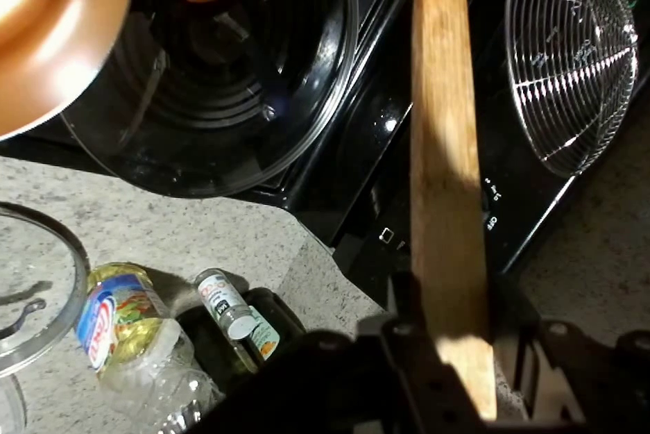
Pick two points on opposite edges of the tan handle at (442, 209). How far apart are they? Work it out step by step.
Physical span: about 2.4 cm
Edges: (411, 212), (480, 207)
Apparent span = sqrt((480 - 411)^2 + (212 - 207)^2) = 69 px
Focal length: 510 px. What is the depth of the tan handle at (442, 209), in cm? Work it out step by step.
Depth = focal length * physical span / apparent span = 510 * 2.4 / 69 = 17.7 cm
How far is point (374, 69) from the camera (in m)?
0.585
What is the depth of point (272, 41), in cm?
50.9
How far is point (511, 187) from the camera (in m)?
0.460
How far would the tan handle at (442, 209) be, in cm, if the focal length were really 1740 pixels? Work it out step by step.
Depth = focal length * physical span / apparent span = 1740 * 2.4 / 69 = 60.5 cm
